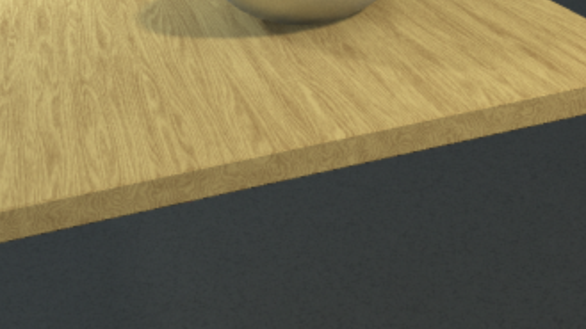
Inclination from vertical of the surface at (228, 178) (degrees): 0 deg
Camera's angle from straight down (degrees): 63 deg
